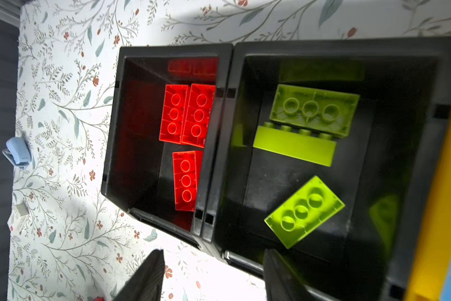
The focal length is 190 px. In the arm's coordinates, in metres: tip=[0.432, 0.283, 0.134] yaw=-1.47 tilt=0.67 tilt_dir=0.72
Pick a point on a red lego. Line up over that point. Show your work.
Red lego: pixel (202, 92)
Spot straight below the gripper: (261, 212)
Offset right in the image ≈ -0.059 m
Offset up in the image ≈ 0.122 m
Image right, in the arm's axes = (cos(yaw), sin(yaw)) = (cos(-1.47), sin(-1.47)) = (0.101, -0.995)
Image up, in the arm's axes = (-sin(yaw), cos(yaw)) = (0.995, 0.101)
Move = offset right · image right + offset up · image up = -0.059 · (0.101, -0.995) + 0.122 · (0.995, 0.101) = (0.115, 0.071) m
Target = tip + move = (0.432, 0.283) + (0.115, 0.071) = (0.547, 0.354) m
Distance to move = √(0.115² + 0.071²) = 0.135 m
Lined up before moving (within 0.02 m)? 0.135 ≥ 0.02, so no
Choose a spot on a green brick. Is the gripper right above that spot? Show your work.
Green brick: pixel (314, 203)
Spot straight below the gripper: (261, 212)
Offset right in the image ≈ 0.050 m
Offset up in the image ≈ 0.015 m
Image right, in the arm's axes = (cos(yaw), sin(yaw)) = (cos(-1.47), sin(-1.47)) = (0.101, -0.995)
Image up, in the arm's axes = (-sin(yaw), cos(yaw)) = (0.995, 0.101)
Move = offset right · image right + offset up · image up = 0.050 · (0.101, -0.995) + 0.015 · (0.995, 0.101) = (0.020, -0.048) m
Target = tip + move = (0.432, 0.283) + (0.020, -0.048) = (0.452, 0.235) m
Distance to move = √(0.020² + (-0.048)²) = 0.052 m
Lined up (within 0.02 m)? 0.052 ≥ 0.02, so no
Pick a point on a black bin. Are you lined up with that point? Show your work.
Black bin: pixel (403, 73)
Spot straight below the gripper: (261, 212)
Offset right in the image ≈ 0.097 m
Offset up in the image ≈ 0.098 m
Image right, in the arm's axes = (cos(yaw), sin(yaw)) = (cos(-1.47), sin(-1.47)) = (0.101, -0.995)
Image up, in the arm's axes = (-sin(yaw), cos(yaw)) = (0.995, 0.101)
Move = offset right · image right + offset up · image up = 0.097 · (0.101, -0.995) + 0.098 · (0.995, 0.101) = (0.107, -0.087) m
Target = tip + move = (0.432, 0.283) + (0.107, -0.087) = (0.539, 0.196) m
Distance to move = √(0.107² + (-0.087)²) = 0.138 m
Lined up (within 0.02 m)? 0.138 ≥ 0.02, so no
